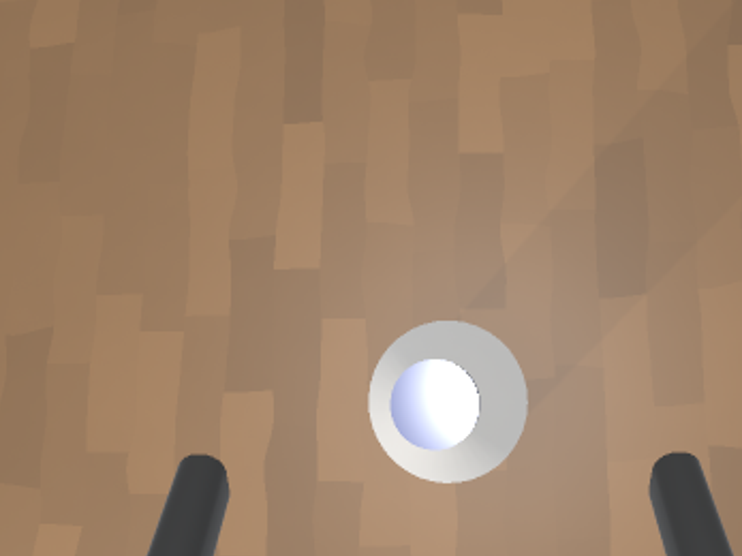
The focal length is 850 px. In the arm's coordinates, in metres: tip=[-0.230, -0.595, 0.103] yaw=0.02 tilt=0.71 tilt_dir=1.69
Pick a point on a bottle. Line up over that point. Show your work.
Bottle: pixel (447, 400)
Going straight down, the gripper lands at: (474, 431)
Error right in the picture ≈ -0.007 m
Error up in the picture ≈ 0.011 m
Picture right, in the arm's axes = (cos(yaw), sin(yaw)) = (cos(0.02), sin(0.02)) = (1.000, 0.020)
Picture up, in the arm's axes = (-sin(yaw), cos(yaw)) = (-0.020, 1.000)
Move = error right × picture right + error up × picture up = -0.007 × (1.000, 0.020) + 0.011 × (-0.020, 1.000) = (-0.007, 0.011) m
Target = tip + move = (-0.230, -0.595) + (-0.007, 0.011) = (-0.237, -0.584) m
Length of the move = √((-0.007)² + 0.011²) = 0.013 m
Already lined up (within 0.02 m)? 0.013 < 0.02, so yes
